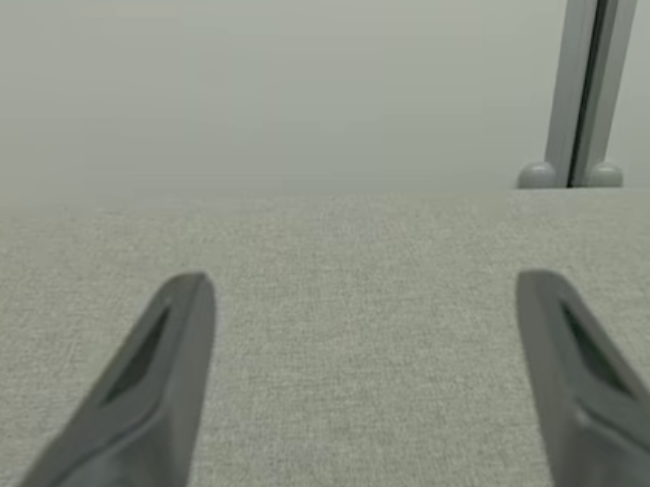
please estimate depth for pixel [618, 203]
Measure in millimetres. It's about 441 mm away.
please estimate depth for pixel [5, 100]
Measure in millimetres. It's about 778 mm away.
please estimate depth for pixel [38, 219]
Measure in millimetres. It's about 460 mm away.
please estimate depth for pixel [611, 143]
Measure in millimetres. It's about 795 mm away.
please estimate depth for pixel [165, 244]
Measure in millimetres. It's about 421 mm away.
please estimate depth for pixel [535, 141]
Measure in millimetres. It's about 799 mm away.
